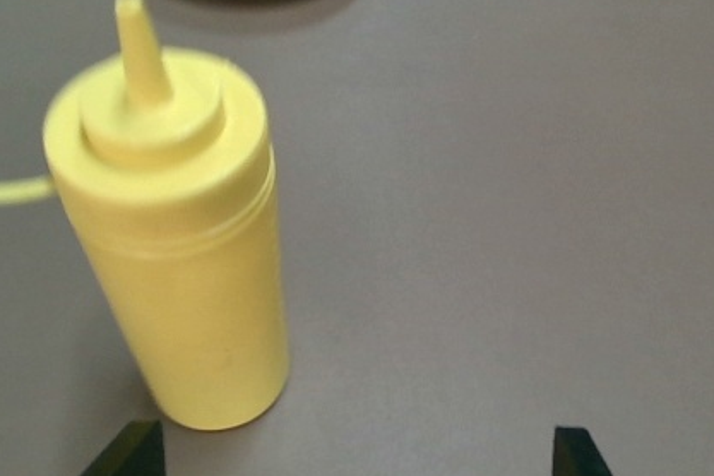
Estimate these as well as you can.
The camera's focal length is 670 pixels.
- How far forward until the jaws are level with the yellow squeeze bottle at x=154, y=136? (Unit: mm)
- 13 mm
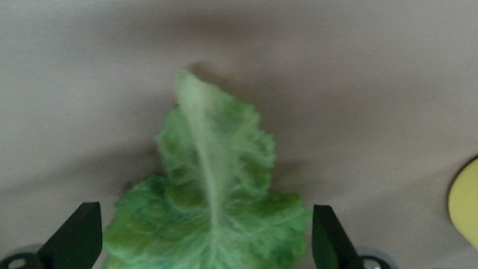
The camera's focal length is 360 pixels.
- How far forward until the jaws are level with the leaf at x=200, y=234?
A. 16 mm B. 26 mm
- B
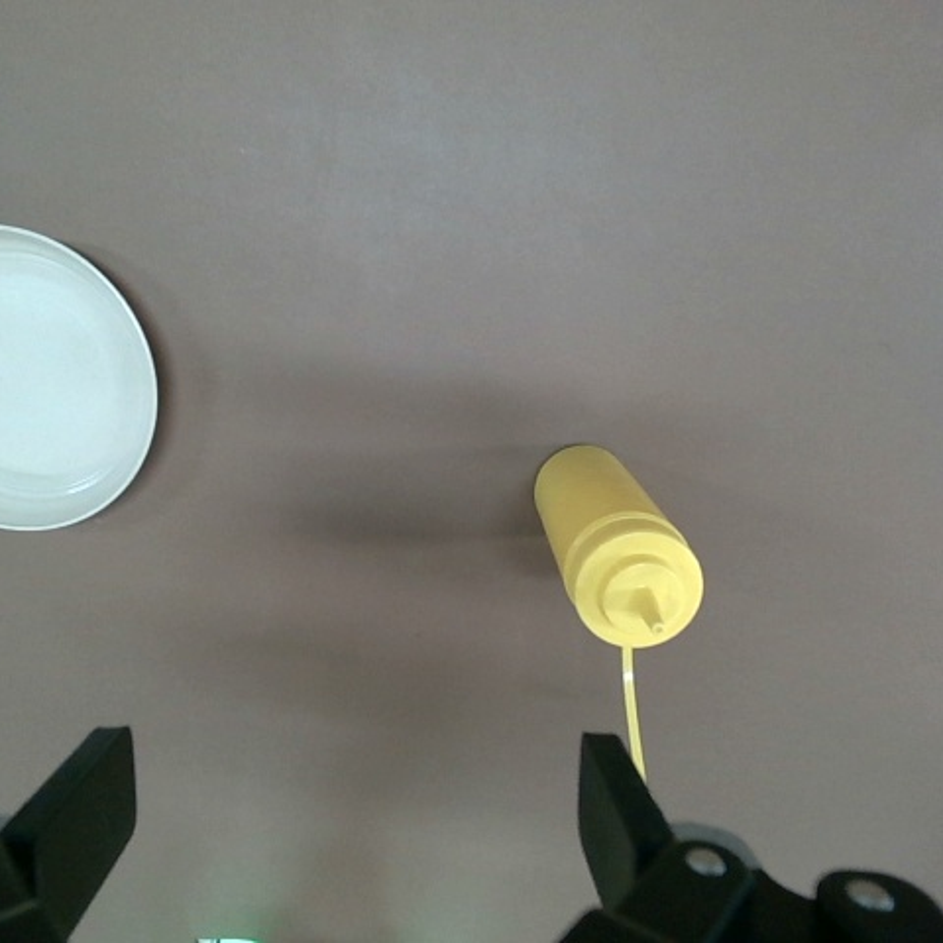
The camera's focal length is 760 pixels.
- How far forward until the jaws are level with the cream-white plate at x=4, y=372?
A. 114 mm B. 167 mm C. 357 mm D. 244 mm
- C
